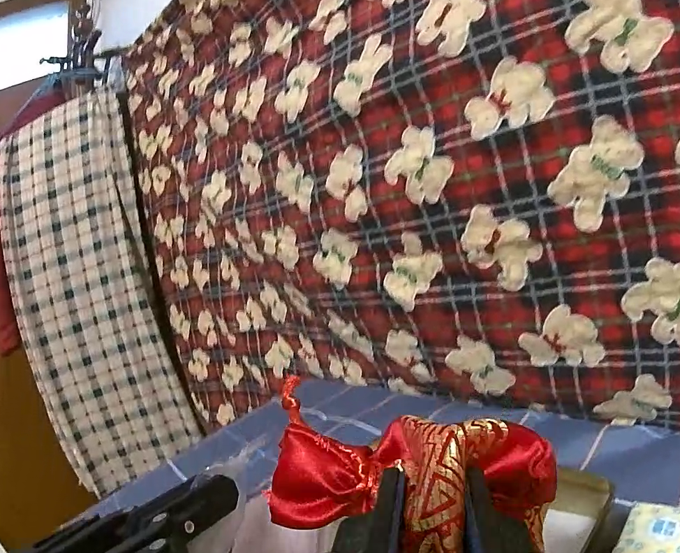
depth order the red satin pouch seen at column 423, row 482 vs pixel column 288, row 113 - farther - pixel column 288, row 113
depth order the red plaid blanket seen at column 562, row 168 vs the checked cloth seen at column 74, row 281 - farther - the checked cloth
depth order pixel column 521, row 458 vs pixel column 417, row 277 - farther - pixel column 417, row 277
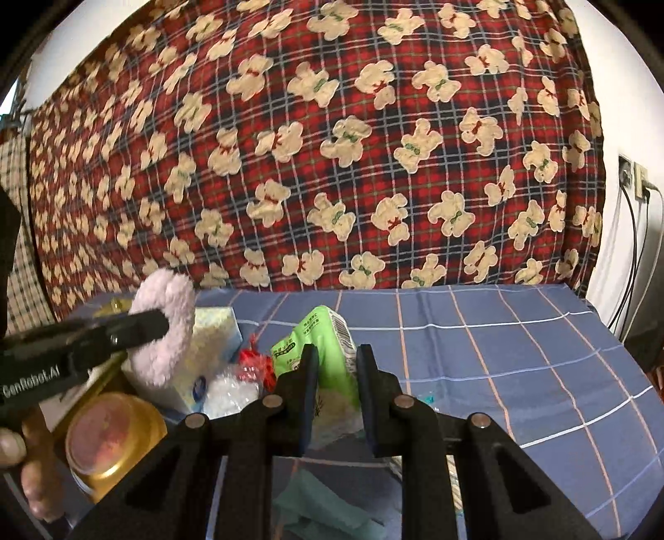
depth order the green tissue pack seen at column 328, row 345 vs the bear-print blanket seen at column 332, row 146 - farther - the bear-print blanket
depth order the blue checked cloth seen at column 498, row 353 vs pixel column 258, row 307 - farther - pixel column 258, row 307
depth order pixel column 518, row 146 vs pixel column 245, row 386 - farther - pixel column 518, row 146
